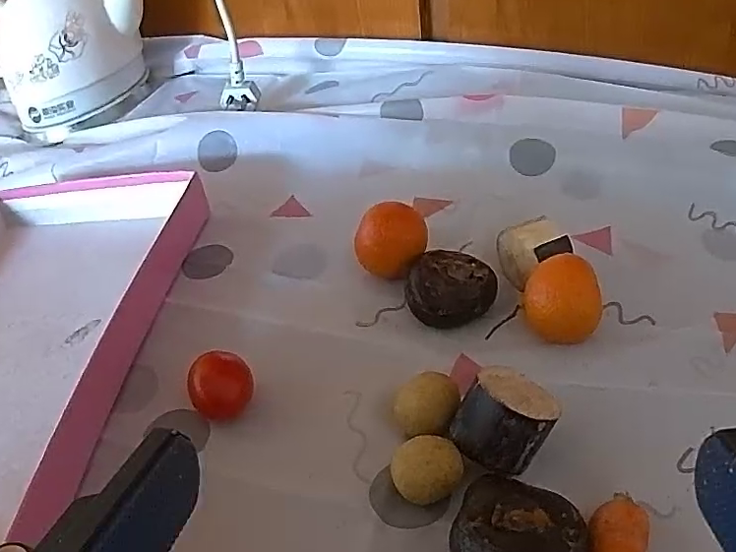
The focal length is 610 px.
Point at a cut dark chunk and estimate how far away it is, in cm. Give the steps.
Location: (506, 417)
Edge pixels: (463, 396), (542, 445)
Size in the image = √((542 - 463)² + (445 - 396)²) = 93 px
True size ≈ 3.4 cm
Distance from the camera = focal length × true size / size in the image = 610 × 3.4 / 93 = 22.3 cm
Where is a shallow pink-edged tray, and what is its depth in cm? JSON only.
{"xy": [169, 245], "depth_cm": 30.6}
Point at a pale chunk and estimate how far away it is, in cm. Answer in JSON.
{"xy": [533, 247], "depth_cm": 29.5}
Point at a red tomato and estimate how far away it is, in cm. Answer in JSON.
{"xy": [220, 385], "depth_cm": 23.5}
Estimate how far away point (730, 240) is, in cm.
33.8
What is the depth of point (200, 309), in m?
0.296
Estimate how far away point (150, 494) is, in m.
0.088
